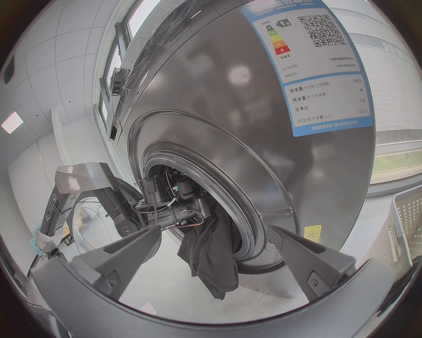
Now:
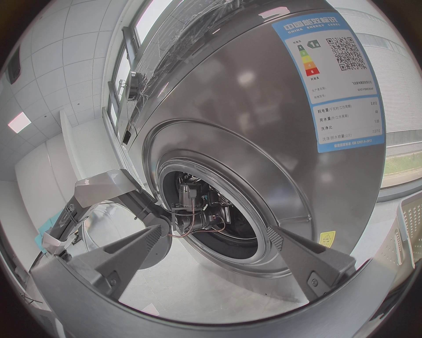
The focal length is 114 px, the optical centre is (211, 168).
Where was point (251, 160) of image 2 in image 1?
[228, 150]
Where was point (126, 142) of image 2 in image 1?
[113, 138]
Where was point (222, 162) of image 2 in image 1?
[201, 153]
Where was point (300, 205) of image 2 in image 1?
[281, 197]
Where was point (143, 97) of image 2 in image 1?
[125, 91]
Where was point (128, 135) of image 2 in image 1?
[114, 131]
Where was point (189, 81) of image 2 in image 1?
[167, 72]
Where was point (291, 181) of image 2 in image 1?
[270, 172]
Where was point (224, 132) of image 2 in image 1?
[200, 122]
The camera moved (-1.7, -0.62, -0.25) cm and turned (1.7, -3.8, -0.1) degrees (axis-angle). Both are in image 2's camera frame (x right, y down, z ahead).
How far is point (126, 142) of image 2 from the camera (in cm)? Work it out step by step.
In image 1: (113, 138)
Lens distortion: too large to triangulate
Depth ≈ 34.0 cm
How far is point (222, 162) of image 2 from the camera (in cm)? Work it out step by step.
In image 1: (201, 153)
Lens distortion: small
Corrected for the turn = (201, 153) rotated by (-1.7, 3.8, 0.1) degrees = (209, 156)
Parallax in x = 209 - 222 = -13 px
Pixels from centre = 209 - 211 = -2 px
Depth = (focal length · move right - pixels from centre · move ahead) / parallax = (114 · (-1.7) - (-2) · (-0.25)) / (-13) = (-193.8 - 0.5) / (-13) = -194.3 / (-13) = 14.9 cm
